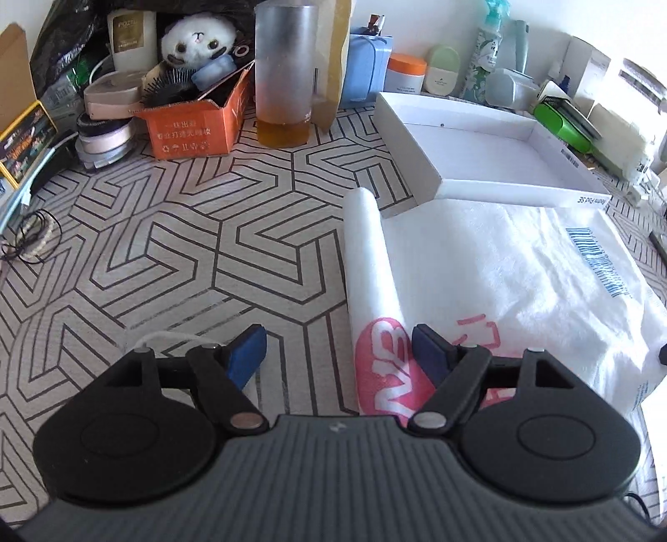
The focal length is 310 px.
<question>Estimate depth: the spot at pixel (x=440, y=118). Measure in m.</question>
<answer>roughly 0.359 m</answer>
<question>What is the distance between the camera and the patterned counter at (x=167, y=250)? Measure in m.</question>
<answer>roughly 0.200 m</answer>
<question>What's the depth of the spot at pixel (x=227, y=214) in this frame? Measure in m.</question>
<answer>roughly 0.228 m</answer>
<question>the camera and the spot at pixel (x=224, y=449) less than 0.09 m apart? (yes/no)</question>
<answer>yes</answer>
